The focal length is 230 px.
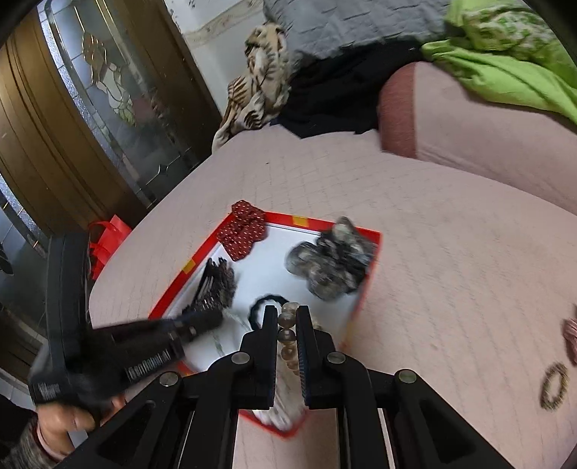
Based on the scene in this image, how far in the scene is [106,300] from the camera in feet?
1.338

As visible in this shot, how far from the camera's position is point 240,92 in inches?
25.80

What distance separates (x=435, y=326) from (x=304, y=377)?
0.216 meters

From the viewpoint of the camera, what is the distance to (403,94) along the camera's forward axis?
1.320 feet

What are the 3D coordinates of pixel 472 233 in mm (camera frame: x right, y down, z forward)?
(275, -8, 269)

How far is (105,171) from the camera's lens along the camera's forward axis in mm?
708

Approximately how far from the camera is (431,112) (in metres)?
0.370

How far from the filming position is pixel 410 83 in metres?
0.384

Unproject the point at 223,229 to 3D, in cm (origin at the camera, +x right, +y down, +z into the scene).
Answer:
(-10.8, -0.8, 37.8)

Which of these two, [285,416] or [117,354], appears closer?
[117,354]

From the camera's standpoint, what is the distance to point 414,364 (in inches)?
7.38

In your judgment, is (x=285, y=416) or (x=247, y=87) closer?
(x=285, y=416)

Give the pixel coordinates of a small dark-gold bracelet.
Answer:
(556, 384)

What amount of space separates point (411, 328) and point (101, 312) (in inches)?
23.83

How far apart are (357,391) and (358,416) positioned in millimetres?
11

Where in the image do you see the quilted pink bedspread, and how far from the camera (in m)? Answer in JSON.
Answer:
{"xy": [457, 263], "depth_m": 0.248}

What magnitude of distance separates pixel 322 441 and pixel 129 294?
1.431 feet

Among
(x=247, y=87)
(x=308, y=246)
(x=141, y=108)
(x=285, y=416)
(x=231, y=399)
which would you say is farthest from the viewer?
(x=141, y=108)

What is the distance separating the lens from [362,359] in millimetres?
211
